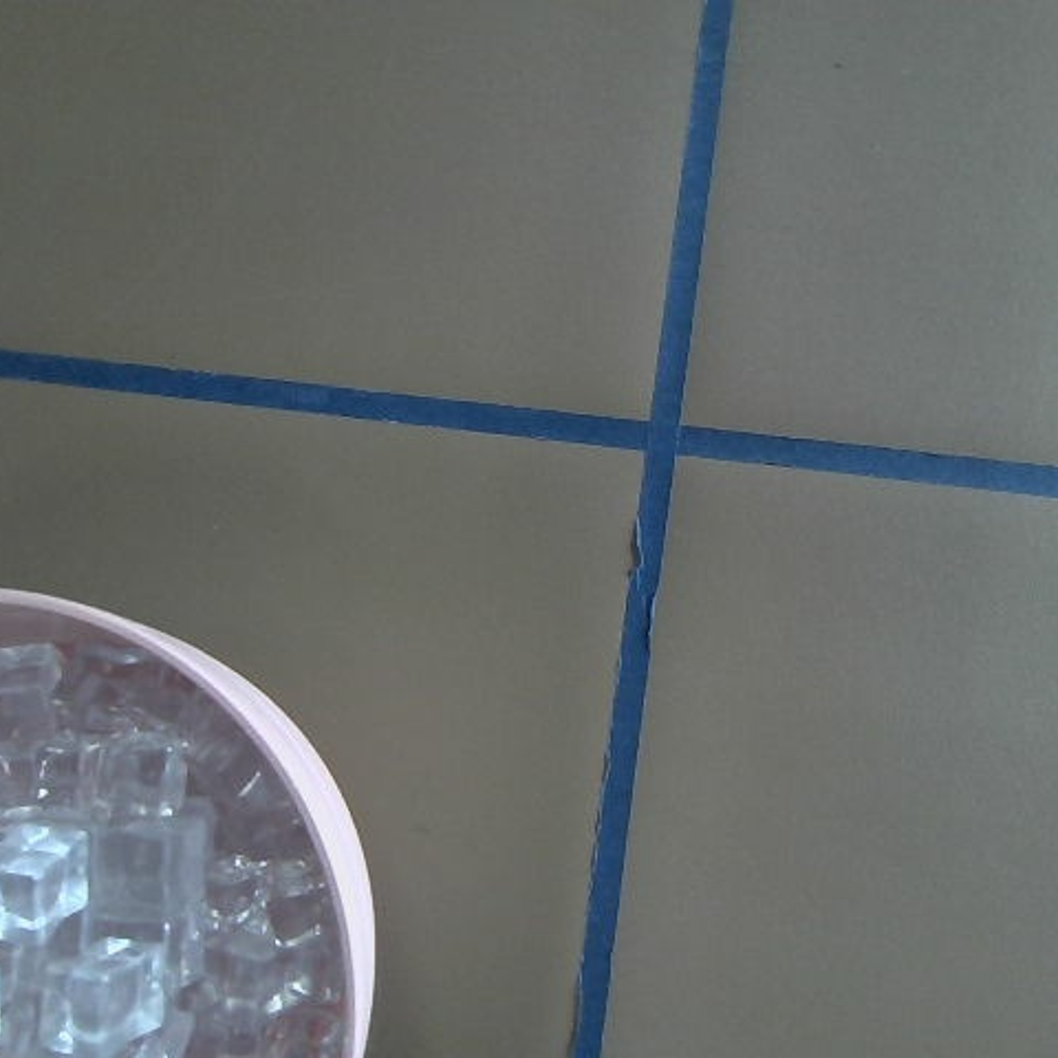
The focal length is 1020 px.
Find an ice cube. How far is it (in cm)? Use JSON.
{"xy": [102, 1001], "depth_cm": 28.4}
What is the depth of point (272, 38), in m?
0.360
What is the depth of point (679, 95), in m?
0.349
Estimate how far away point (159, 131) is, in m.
0.361
